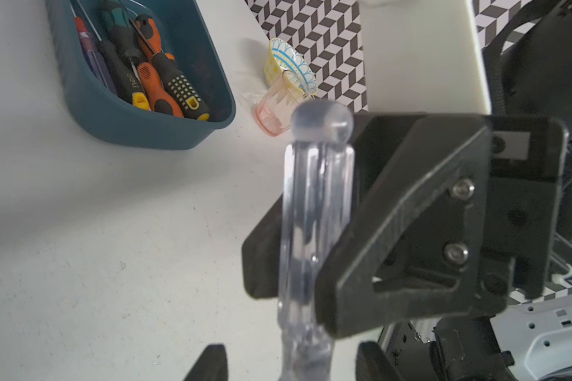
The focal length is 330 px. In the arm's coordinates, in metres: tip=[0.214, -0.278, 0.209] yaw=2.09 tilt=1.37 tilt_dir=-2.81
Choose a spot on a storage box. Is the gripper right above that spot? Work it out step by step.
Storage box: at (93, 104)
Where the gripper would land: (269, 343)
Gap right in the image: about -0.072 m
Gap up in the image: about 0.205 m
Image right, in the arm's axes = (cos(yaw), sin(yaw)) = (cos(2.09), sin(2.09)) = (-0.496, 0.868)
Image up, in the arm's axes = (-sin(yaw), cos(yaw)) = (-0.868, -0.496)
Move = gap right * image right + gap up * image up = -0.072 * (-0.496, 0.868) + 0.205 * (-0.868, -0.496) = (-0.142, -0.164) m
New position = tip + move = (0.214, -0.278) + (-0.142, -0.164) = (0.072, -0.442) m
Length of the move = sqrt((-0.142)^2 + (-0.164)^2) = 0.217 m
Lined up (within 0.02 m)? 0.217 >= 0.02, so no
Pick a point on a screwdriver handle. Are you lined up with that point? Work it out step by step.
Screwdriver handle: at (309, 195)
Where the gripper would land: (269, 343)
Gap right in the image: about -0.015 m (measured in the arm's xy plane; from this camera angle, the point appears right of the landing spot)
Gap up in the image: about 0.022 m
Image right, in the arm's axes = (cos(yaw), sin(yaw)) = (cos(2.09), sin(2.09)) = (-0.496, 0.868)
Image up, in the arm's axes = (-sin(yaw), cos(yaw)) = (-0.868, -0.496)
Move = gap right * image right + gap up * image up = -0.015 * (-0.496, 0.868) + 0.022 * (-0.868, -0.496) = (-0.012, -0.024) m
New position = tip + move = (0.214, -0.278) + (-0.012, -0.024) = (0.202, -0.302) m
Length of the move = sqrt((-0.012)^2 + (-0.024)^2) = 0.027 m
Lined up (within 0.02 m)? 0.027 >= 0.02, so no
